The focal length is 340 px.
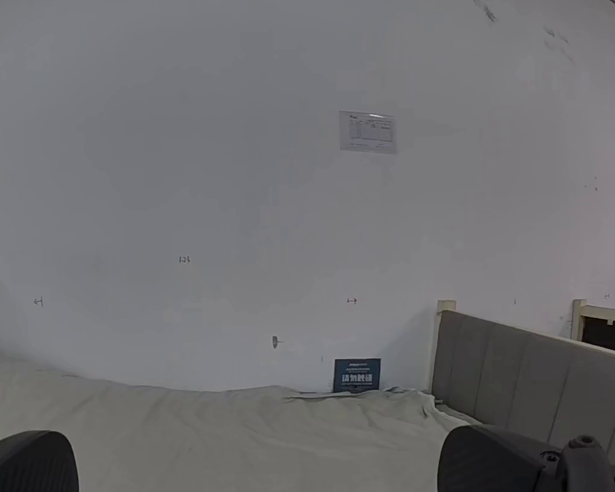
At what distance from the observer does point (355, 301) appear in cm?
123.1

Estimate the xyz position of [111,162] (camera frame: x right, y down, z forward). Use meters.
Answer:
(-0.746, -0.337, 1.158)

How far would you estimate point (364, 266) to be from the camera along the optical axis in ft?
4.078

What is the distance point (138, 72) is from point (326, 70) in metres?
0.768

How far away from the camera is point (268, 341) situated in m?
1.185

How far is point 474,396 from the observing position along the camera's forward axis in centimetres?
83.8

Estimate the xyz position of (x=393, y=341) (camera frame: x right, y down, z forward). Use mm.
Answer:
(328, 353, 1236)

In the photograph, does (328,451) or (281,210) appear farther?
(281,210)

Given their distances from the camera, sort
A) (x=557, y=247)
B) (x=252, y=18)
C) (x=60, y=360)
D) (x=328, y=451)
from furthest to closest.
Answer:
(x=557, y=247)
(x=252, y=18)
(x=60, y=360)
(x=328, y=451)

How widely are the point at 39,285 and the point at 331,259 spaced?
117.2cm

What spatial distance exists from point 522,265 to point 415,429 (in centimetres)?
91.6

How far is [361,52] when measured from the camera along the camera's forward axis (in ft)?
4.251

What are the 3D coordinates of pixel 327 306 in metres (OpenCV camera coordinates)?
(0.074, 0.216, 1.219)

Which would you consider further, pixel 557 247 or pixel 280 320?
pixel 557 247

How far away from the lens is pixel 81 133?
45.19 inches

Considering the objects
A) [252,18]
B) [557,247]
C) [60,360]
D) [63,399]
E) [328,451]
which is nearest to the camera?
[328,451]

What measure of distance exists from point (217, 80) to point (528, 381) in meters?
1.394

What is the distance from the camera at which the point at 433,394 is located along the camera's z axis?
1075mm

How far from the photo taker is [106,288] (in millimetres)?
1127

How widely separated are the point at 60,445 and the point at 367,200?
4.096 ft

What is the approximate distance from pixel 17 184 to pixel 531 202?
2245mm

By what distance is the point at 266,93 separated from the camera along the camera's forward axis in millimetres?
1241
